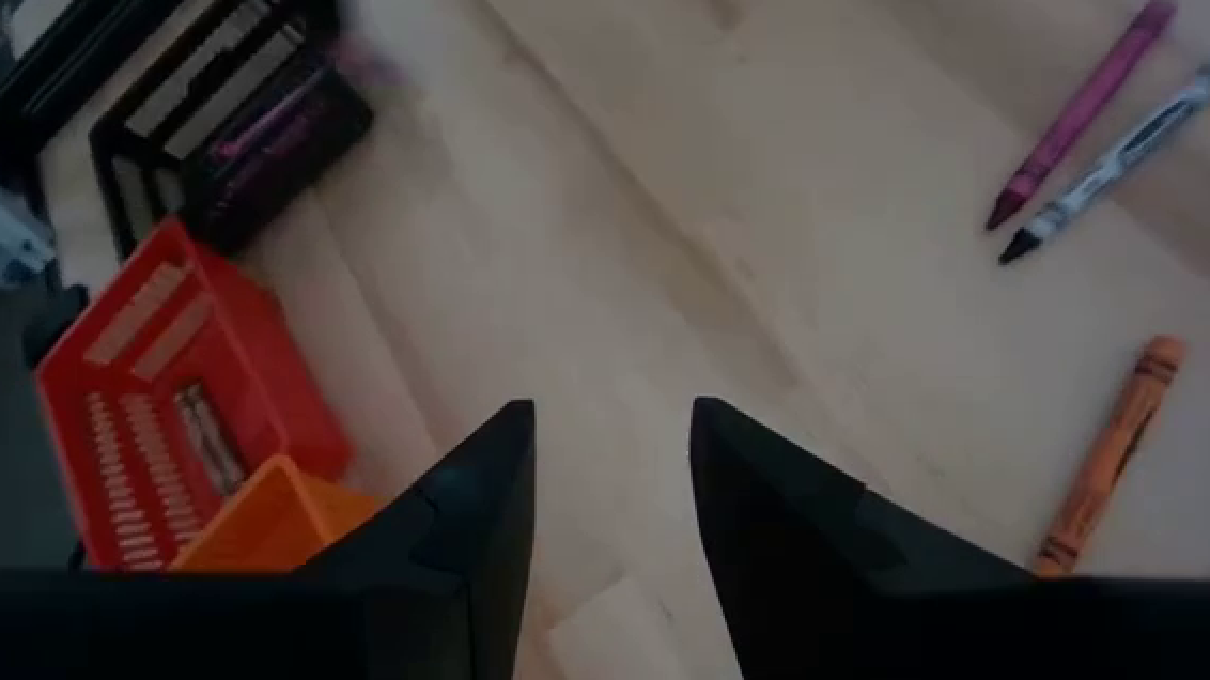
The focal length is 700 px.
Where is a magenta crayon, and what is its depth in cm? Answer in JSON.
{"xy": [1104, 84], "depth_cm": 23.1}
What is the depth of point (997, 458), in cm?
21.7
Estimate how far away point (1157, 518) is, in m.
0.197
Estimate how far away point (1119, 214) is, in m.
0.221
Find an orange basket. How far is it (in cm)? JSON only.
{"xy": [285, 512], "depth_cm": 28.3}
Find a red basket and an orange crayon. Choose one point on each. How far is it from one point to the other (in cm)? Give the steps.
Red basket: pixel (182, 328), depth ≈ 37.5 cm
Orange crayon: pixel (1155, 371), depth ≈ 20.5 cm
Gap in the image plane ≈ 37.8 cm
Depth gap = 37.5 - 20.5 = 17.0 cm
Straight-line distance = sqrt(gap in the image plane^2 + depth gap^2) = sqrt(37.8^2 + 17.0^2) = 41.4 cm
